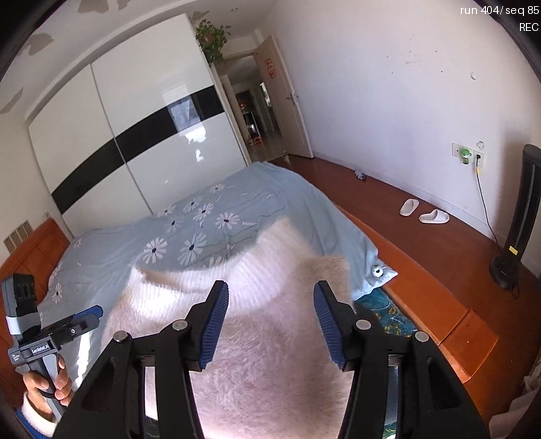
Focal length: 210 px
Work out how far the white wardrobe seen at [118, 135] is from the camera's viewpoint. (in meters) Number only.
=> 1.38
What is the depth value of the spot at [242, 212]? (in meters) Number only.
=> 0.98
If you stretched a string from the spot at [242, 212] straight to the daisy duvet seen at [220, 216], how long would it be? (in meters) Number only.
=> 0.14
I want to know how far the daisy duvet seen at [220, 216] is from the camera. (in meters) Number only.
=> 1.04
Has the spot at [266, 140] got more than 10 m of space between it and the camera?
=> Nope.
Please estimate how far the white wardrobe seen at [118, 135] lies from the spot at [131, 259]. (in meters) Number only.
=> 1.23
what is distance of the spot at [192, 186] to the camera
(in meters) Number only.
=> 1.83
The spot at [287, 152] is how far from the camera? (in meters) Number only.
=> 3.63
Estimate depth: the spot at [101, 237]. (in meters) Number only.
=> 1.34
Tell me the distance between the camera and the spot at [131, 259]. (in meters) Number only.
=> 1.04
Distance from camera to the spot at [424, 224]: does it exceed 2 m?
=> Nope.
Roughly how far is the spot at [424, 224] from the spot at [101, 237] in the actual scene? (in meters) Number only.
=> 2.54
